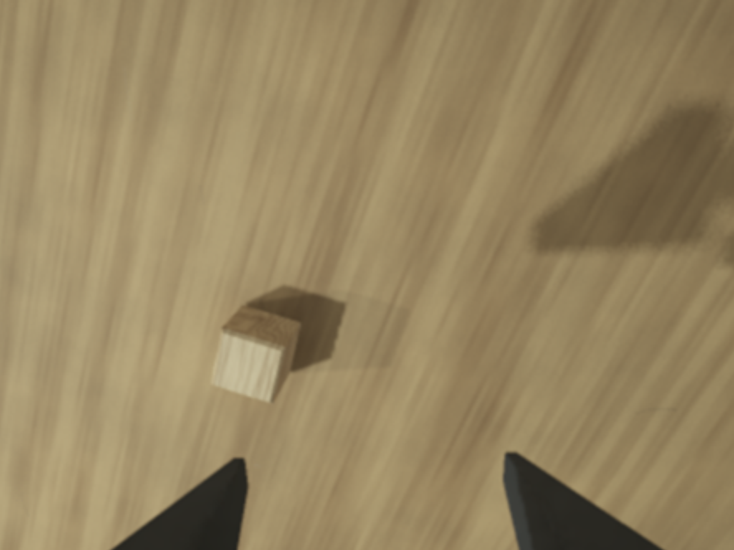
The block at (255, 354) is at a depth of 22.1 cm.
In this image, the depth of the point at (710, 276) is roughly 21.3 cm.
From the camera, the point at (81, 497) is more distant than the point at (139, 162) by 6.3 cm.
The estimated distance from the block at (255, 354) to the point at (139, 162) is 8.8 cm.
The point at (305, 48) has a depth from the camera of 20.7 cm.
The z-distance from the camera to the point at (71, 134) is 23.0 cm.
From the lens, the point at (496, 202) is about 21.5 cm away.
